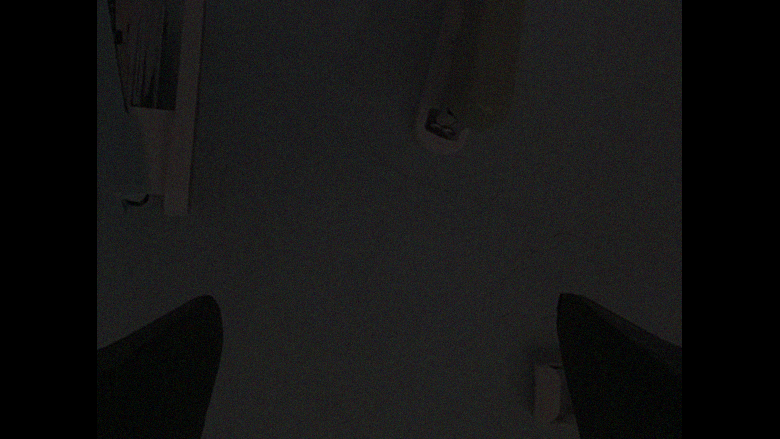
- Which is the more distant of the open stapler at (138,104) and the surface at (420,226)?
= surface at (420,226)
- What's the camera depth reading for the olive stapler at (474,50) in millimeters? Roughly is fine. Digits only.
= 274
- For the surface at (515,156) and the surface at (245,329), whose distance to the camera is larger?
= surface at (515,156)
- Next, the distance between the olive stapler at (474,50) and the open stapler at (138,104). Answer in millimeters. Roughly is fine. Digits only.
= 153
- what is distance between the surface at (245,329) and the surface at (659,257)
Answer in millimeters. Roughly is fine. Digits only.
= 252
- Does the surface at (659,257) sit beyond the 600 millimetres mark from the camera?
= No
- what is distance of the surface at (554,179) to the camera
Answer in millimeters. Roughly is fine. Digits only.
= 340
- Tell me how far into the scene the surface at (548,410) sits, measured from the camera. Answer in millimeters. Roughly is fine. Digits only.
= 298
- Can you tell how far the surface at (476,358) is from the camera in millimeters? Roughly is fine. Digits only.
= 306
